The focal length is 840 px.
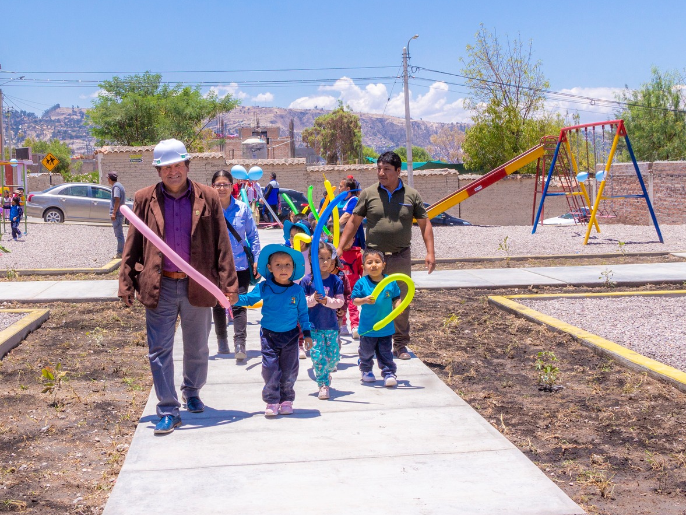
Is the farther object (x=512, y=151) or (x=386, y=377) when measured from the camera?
(x=512, y=151)

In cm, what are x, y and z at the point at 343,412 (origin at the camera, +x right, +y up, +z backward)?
(0, -108, -590)

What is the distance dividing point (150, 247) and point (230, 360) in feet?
8.30

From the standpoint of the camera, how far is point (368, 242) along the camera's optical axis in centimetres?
717

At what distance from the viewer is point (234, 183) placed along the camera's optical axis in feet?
27.2

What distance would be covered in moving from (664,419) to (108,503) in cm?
376

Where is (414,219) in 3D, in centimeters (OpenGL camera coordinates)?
(60, 33, -733)

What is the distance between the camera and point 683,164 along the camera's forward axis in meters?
24.4

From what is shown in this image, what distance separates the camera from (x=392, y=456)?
16.2 ft

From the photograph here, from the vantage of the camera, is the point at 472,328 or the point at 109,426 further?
the point at 472,328

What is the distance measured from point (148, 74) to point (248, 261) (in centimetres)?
5333

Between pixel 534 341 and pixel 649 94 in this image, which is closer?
pixel 534 341

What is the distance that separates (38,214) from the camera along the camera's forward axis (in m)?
28.7

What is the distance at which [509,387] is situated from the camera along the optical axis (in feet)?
22.3

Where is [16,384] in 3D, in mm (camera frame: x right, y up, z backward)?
(-2714, -1055, -6779)

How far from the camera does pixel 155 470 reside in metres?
4.68

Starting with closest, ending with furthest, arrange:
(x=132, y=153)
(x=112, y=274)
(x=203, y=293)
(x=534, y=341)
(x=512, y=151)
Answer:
1. (x=203, y=293)
2. (x=534, y=341)
3. (x=112, y=274)
4. (x=132, y=153)
5. (x=512, y=151)

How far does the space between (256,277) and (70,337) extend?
2.39m

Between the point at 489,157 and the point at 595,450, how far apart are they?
4261 cm

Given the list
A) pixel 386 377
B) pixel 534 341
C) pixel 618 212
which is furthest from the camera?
pixel 618 212

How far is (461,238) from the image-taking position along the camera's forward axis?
20.5m

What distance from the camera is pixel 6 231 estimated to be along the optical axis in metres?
23.8

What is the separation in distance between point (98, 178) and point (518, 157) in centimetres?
2615
